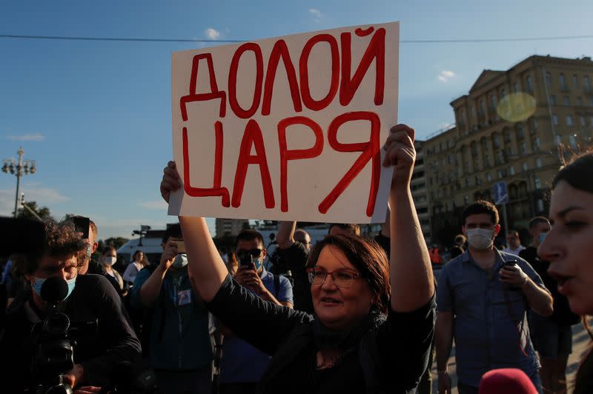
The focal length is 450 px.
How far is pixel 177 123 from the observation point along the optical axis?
2.20 meters

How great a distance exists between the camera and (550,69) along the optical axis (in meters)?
55.6

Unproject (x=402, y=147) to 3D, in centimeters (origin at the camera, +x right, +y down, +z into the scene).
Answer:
(37, -17, 156)

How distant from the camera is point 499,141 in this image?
62062 mm

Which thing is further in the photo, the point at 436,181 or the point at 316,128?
the point at 436,181

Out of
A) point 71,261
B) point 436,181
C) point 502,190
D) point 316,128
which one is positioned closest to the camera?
point 316,128

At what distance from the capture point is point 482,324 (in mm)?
3170

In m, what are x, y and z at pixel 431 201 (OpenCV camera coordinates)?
(23.89, 0.85, 78.94)

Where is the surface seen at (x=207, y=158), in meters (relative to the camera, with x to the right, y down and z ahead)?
(-0.42, -0.18, 2.12)

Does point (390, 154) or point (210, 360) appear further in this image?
point (210, 360)

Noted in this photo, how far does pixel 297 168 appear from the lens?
6.26 ft

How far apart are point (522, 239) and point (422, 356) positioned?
1318 inches

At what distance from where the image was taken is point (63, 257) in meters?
2.26

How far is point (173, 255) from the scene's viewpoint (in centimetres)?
349

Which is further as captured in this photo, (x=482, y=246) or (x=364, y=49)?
(x=482, y=246)

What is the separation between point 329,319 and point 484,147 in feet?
228

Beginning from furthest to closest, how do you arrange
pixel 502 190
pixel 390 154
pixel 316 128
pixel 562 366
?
pixel 502 190
pixel 562 366
pixel 316 128
pixel 390 154

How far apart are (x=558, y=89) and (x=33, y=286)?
6441cm

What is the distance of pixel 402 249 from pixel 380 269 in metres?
0.47

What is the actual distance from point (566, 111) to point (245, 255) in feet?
206

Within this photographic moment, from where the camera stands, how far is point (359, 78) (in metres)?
1.83

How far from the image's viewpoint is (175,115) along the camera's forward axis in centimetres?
221

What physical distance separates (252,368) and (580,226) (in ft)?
8.89
